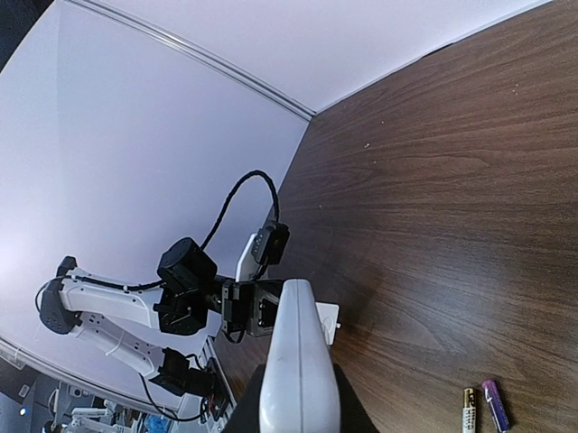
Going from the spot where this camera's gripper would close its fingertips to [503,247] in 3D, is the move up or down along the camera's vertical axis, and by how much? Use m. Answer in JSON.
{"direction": "up", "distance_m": 0.026}

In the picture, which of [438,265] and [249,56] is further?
[249,56]

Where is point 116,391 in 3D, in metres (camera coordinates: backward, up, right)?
(-0.694, -0.519, -0.522)

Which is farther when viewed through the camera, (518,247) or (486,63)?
(486,63)

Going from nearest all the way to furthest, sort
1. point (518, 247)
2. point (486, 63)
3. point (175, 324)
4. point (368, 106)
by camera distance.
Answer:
point (518, 247)
point (486, 63)
point (175, 324)
point (368, 106)

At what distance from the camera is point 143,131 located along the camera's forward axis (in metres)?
0.74

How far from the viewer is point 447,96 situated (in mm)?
366

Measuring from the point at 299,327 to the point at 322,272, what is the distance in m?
0.37

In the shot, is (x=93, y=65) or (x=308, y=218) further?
(x=93, y=65)

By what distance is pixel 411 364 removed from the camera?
249 mm

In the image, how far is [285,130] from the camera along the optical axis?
35.46 inches

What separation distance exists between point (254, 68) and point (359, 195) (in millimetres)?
544

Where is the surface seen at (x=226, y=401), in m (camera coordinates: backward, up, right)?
(-0.526, -0.375, -0.135)

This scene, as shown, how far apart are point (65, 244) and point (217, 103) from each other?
1.897 feet

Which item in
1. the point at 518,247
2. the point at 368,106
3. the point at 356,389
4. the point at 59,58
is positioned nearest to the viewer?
the point at 518,247

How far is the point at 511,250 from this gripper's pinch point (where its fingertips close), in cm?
21.8

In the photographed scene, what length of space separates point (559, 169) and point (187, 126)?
816 millimetres

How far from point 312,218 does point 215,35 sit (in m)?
0.55

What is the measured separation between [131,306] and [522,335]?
0.49m

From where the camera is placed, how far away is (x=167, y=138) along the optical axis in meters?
0.77

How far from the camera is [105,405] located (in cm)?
104.9

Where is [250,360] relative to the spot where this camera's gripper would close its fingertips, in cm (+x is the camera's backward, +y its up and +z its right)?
(-43.8, -21.9, -8.2)

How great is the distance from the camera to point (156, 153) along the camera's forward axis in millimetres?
755

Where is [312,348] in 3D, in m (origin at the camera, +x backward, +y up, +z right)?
(-0.081, -0.038, 0.005)

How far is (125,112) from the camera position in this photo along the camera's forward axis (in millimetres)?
717

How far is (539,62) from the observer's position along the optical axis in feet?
0.77

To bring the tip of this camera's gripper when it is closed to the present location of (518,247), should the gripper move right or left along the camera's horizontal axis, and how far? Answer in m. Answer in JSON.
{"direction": "right", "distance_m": 0.185}
